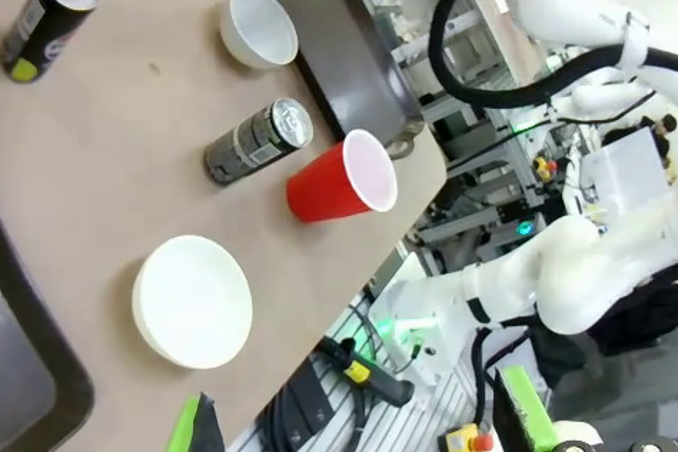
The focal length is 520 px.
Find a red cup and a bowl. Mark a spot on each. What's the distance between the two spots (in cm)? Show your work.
Red cup: pixel (349, 180), depth ~ 54.3 cm
Bowl: pixel (190, 292), depth ~ 41.9 cm
Difference across the image ~ 16.8 cm
Depth difference = 54.3 - 41.9 = 12.4 cm
Straight-line distance = sqrt(difference across the image**2 + depth difference**2) = sqrt(16.8**2 + 12.4**2) = 20.9 cm
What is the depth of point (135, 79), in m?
0.49
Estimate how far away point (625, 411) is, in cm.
296.3
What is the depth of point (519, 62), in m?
2.05
